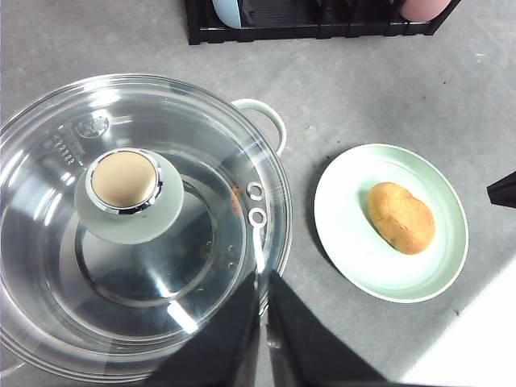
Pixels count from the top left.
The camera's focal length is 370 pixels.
I'd like to know the width of the green plate. Measure in cm.
=> 20.4 cm
Checking: how far is the rack from my camera right now? Measure in cm.
=> 55.5 cm
